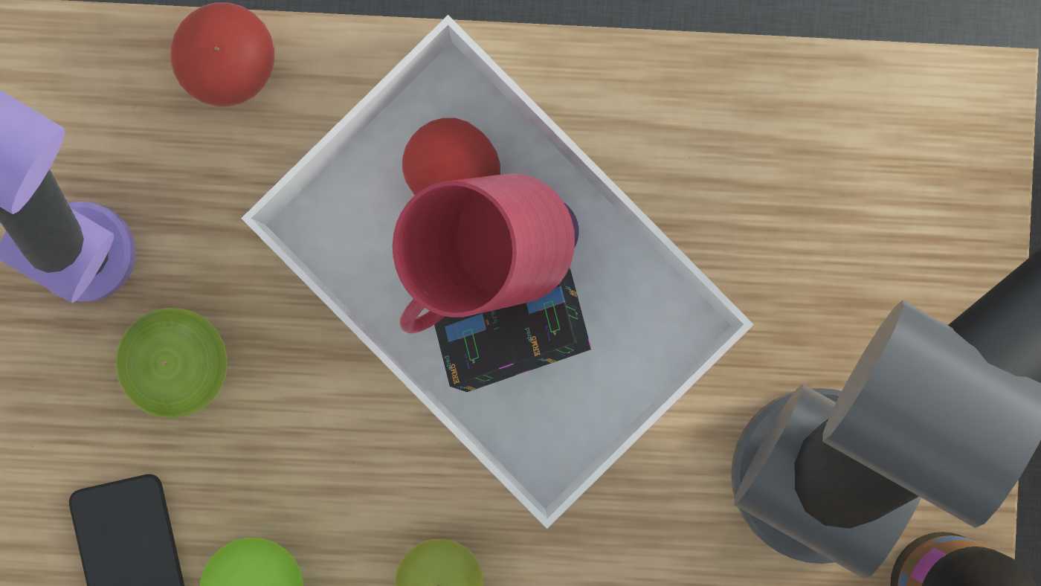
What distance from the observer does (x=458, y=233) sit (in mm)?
2016

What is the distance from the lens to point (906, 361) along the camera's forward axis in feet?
5.432

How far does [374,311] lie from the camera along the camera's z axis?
2.095 m

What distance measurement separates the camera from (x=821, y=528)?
1951 mm

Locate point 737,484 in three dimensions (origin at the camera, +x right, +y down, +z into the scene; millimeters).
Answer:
(156, 137, 2063)

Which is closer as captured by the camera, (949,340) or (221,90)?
(949,340)

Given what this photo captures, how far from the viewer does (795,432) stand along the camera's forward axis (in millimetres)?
1943

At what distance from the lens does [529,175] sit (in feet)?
6.880

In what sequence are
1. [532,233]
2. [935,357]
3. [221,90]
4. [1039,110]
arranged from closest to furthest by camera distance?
[935,357] → [532,233] → [221,90] → [1039,110]

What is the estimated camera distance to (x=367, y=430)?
6.880ft

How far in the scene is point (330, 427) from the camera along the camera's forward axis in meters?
2.097

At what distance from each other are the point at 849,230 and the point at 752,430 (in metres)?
0.167

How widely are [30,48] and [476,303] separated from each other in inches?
15.71

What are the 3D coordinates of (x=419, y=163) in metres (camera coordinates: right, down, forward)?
(-0.071, -0.092, 2.033)

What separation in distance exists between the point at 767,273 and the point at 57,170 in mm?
524

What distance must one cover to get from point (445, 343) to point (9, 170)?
0.533 meters

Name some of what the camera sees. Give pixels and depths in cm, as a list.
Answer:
- mug (476,247): 201.1 cm

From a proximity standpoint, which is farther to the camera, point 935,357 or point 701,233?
point 701,233
